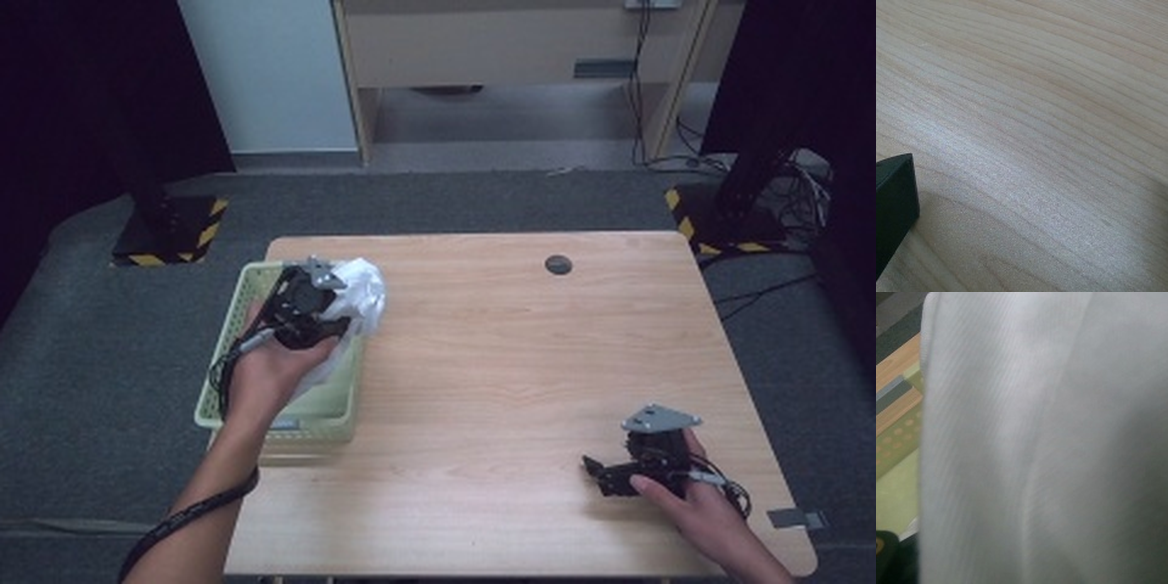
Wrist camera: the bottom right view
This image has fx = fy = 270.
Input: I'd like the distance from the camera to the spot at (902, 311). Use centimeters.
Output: 133.0 centimeters
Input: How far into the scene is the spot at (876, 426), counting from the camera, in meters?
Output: 0.275 meters
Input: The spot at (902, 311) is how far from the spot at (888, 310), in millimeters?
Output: 89 millimeters
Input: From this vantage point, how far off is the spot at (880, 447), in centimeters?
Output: 28.0 centimeters
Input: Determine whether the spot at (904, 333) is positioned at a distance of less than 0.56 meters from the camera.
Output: no
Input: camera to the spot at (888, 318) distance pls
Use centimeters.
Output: 133.6 centimeters
